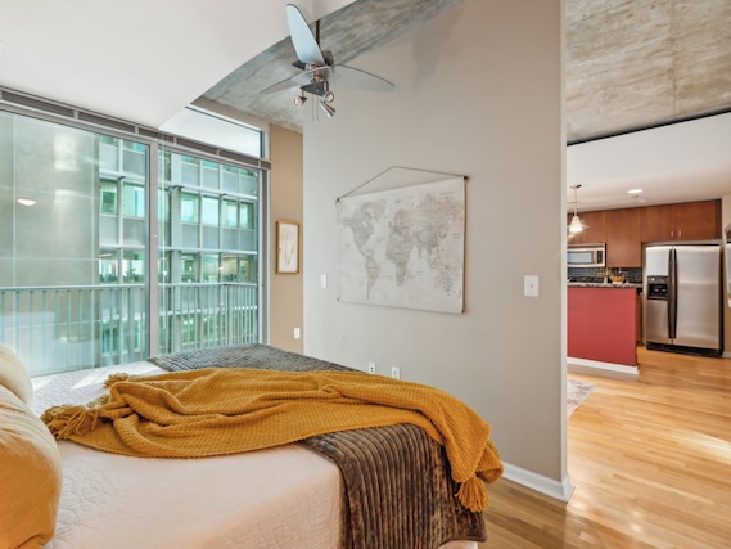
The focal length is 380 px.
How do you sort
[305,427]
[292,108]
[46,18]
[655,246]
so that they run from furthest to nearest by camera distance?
[655,246] → [292,108] → [46,18] → [305,427]

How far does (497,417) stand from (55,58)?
347 centimetres

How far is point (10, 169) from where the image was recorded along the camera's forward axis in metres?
2.77

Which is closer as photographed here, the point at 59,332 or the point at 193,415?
the point at 193,415

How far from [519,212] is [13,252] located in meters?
3.58

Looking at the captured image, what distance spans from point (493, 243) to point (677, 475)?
176 cm

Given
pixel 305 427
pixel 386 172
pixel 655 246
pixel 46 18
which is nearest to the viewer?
pixel 305 427

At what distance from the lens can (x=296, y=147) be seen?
4.72 metres

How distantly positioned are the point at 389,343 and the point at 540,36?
7.17 ft

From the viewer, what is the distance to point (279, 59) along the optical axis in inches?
123

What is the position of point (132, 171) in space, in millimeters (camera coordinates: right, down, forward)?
(-2127, -940, 3419)

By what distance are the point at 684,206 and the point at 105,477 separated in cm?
749

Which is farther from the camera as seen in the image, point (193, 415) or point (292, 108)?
point (292, 108)

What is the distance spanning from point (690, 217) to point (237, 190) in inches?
257

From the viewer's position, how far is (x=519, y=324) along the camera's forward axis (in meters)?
2.23

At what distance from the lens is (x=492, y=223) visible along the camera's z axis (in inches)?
92.0

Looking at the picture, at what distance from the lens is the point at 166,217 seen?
372 centimetres

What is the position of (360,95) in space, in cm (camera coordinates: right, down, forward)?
(-4, -147, 310)

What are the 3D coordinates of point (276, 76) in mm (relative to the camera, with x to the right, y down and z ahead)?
(-807, -1798, 3416)

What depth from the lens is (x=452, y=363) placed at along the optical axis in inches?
100

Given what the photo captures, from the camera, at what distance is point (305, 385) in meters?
1.51

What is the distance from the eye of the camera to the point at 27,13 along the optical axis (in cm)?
186

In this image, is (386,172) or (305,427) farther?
(386,172)
